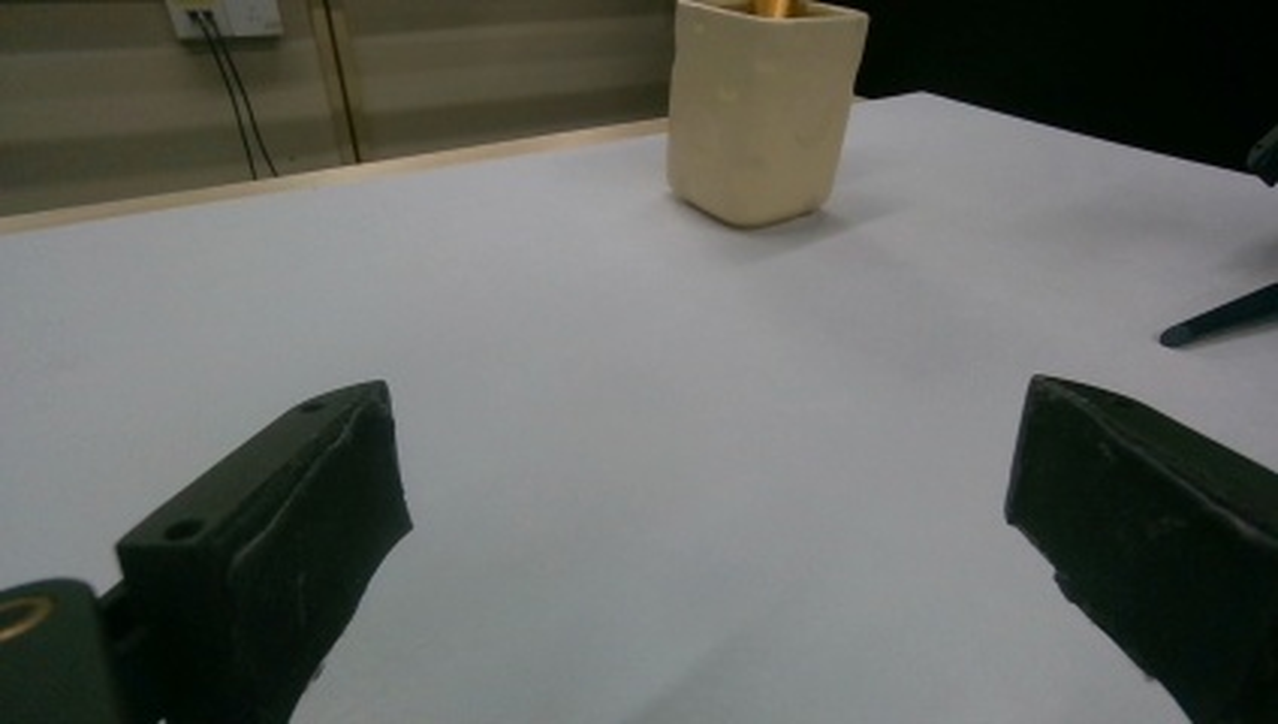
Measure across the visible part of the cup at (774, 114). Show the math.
Real size ≈ 9.8 cm
Edges: (671, 106), (848, 120)
Apparent size = √((848 − 671)² + (120 − 106)²) = 178 px
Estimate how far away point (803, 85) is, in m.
0.33
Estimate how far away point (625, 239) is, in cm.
35.5
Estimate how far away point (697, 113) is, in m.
0.35
